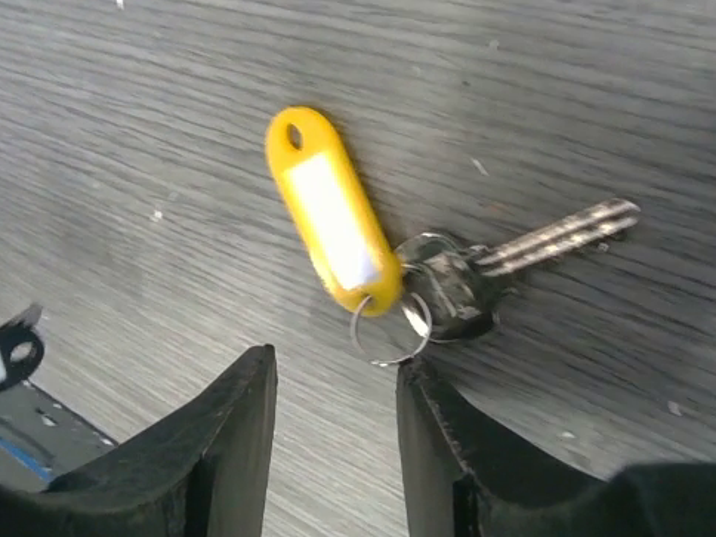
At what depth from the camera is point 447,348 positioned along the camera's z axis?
5.56 inches

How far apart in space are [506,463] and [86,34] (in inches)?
5.93

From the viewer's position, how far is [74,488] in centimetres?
6.9

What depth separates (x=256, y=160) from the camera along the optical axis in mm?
151

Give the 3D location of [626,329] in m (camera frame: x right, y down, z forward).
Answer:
(0.049, 0.011, 0.116)

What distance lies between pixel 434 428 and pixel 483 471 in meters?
0.018

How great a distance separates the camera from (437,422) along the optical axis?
0.098 m

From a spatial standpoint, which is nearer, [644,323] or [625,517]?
[625,517]

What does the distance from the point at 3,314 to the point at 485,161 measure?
235 mm

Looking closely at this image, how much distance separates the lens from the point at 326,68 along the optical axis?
130mm

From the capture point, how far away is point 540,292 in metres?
0.123

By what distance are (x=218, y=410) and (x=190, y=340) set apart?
98mm

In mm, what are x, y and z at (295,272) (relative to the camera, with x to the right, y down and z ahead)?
(-16, 1, 158)

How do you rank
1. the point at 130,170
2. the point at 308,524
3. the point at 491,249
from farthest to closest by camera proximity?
the point at 308,524
the point at 130,170
the point at 491,249

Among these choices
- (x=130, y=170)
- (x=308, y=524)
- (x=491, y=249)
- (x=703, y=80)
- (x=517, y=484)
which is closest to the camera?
(x=517, y=484)

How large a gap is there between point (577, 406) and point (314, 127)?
77 millimetres

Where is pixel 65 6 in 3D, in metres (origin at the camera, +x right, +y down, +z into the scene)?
(-0.076, -0.068, 0.167)

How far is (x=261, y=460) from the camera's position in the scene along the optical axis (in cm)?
12.4

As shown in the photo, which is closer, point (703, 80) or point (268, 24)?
point (703, 80)

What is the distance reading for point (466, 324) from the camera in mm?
131

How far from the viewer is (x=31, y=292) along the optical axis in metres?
0.244
